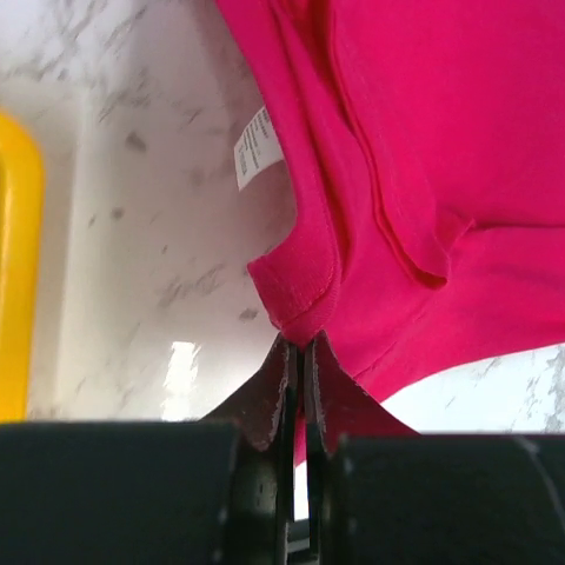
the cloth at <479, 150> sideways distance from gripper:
118 millimetres to the right
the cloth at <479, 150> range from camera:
310 millimetres
